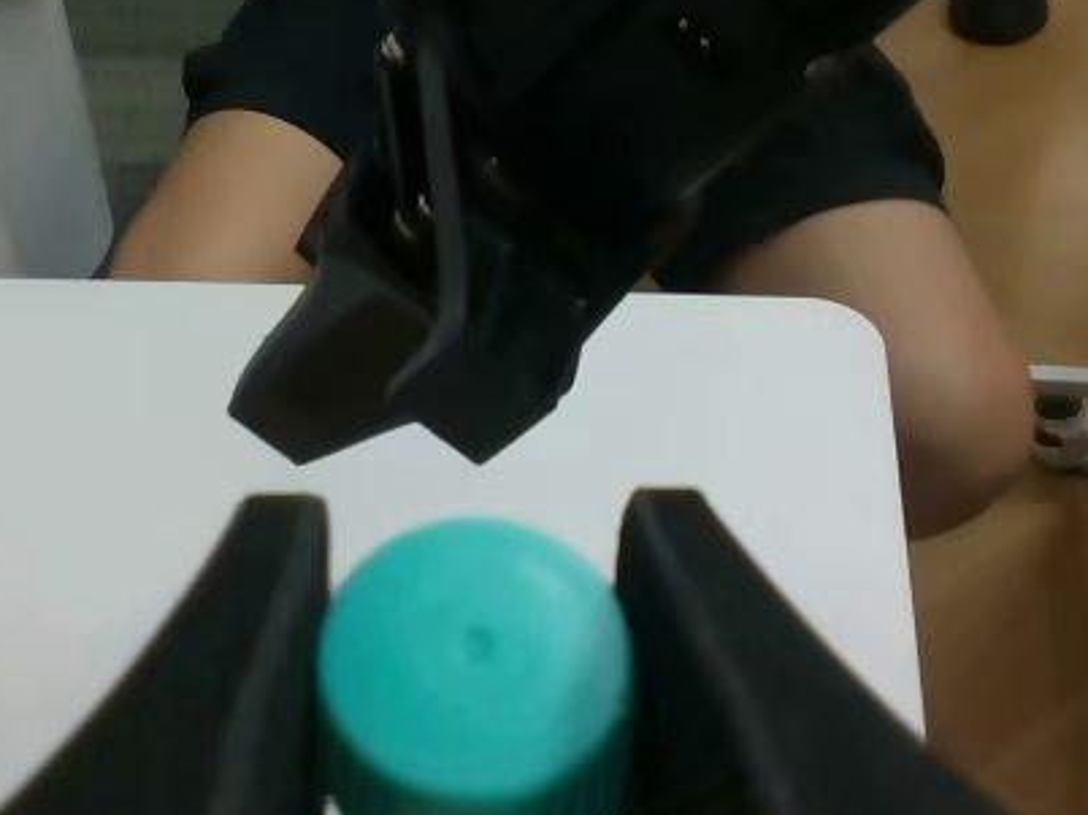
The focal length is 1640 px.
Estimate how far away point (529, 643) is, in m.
0.106
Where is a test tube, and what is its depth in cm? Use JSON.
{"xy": [474, 691], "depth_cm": 10.3}
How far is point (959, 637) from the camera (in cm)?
145.7
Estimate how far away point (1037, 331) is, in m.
1.742
